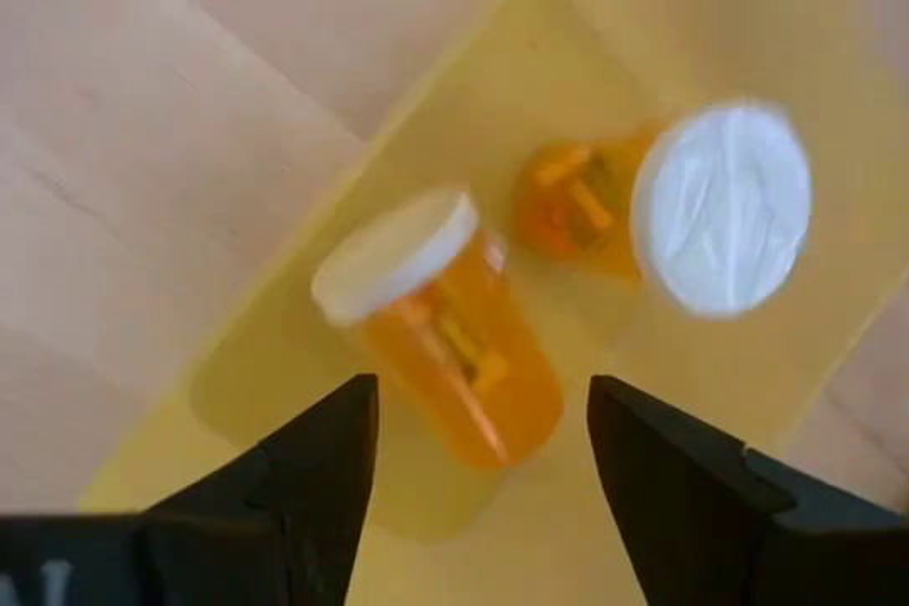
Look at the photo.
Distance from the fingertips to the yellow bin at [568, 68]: 109 millimetres.
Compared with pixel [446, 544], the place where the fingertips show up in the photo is higher.
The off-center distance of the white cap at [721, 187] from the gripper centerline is 48 millimetres to the right.
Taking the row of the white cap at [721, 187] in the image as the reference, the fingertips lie below it.
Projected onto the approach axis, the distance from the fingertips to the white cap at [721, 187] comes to 19 millimetres.
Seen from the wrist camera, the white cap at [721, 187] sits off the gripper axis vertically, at 38 millimetres up.
